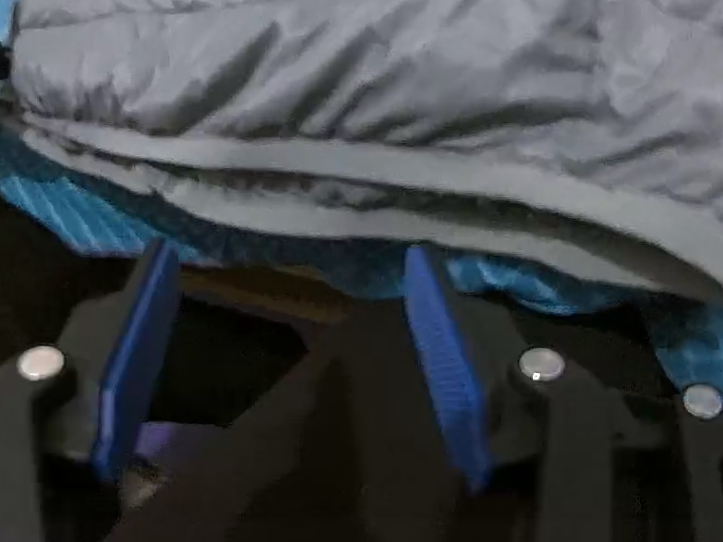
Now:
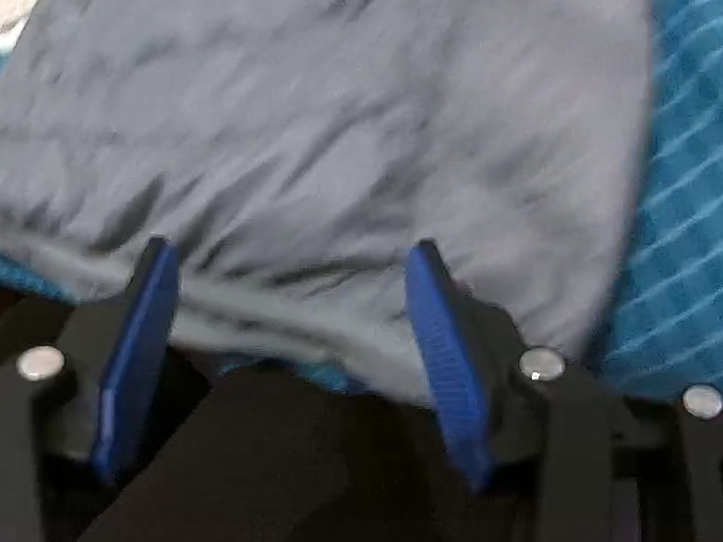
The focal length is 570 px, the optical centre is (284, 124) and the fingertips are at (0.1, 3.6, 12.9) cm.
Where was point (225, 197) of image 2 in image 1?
[360, 41]
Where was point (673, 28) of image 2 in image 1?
out of view
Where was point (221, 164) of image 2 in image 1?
[352, 9]
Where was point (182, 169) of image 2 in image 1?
[298, 19]
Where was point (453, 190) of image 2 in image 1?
[643, 25]
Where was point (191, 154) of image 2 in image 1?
[308, 4]
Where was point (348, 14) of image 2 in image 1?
out of view
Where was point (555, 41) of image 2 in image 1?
out of view
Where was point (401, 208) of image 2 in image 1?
[585, 44]
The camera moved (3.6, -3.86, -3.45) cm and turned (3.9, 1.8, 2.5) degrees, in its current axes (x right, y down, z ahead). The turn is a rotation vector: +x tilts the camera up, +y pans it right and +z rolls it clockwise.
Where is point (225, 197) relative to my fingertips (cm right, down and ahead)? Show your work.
Same point in image 1: (360, 41)
Lens distortion: small
Corrected for the turn = (360, 41) rotated by (-3.9, -1.8, -2.5) degrees = (339, 78)
Parallax in y = 78 - 197 = -119 px
Pixels from centre = 78 - 124 = -46 px
Depth = (focal length * move down - pixels from centre * move ahead) / parallax = (570 * (-3.86) - (-46) * (-3.45)) / (-119) = (-2200.2 - 158.7) / (-119) = -2358.9 / (-119) = 19.8 cm
Right of the camera = (x - centre x) * depth / focal length = (225 - 284) * 19.8 / 570 = -2.0 cm
Down from the camera = (y - centre y) * depth / focal length = (197 - 124) * 19.8 / 570 = 2.5 cm
Offset = (right, down, depth) - fingertips = (-2.0, 2.5, 19.8) - (0.1, 3.6, 12.9) = (-2.1, -1.1, 6.9) cm
Between the fingers? no
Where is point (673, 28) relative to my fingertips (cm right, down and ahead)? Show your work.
Same point in image 1: out of view, so can't triangulate
Depth by eye ~ 14.9 cm
Right of the camera ~ 12.4 cm
Down from the camera ~ -3.1 cm
Offset = (right, down, depth) - fingertips = (12.4, -3.1, 14.9) - (0.1, 3.6, 12.9) = (12.3, -6.7, 2.0) cm
Between the fingers? no
